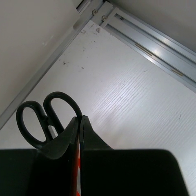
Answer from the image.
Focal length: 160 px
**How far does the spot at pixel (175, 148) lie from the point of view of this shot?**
29.1 centimetres.

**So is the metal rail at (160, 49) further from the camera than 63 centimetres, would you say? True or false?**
False.

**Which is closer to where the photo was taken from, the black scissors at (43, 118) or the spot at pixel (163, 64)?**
The black scissors at (43, 118).

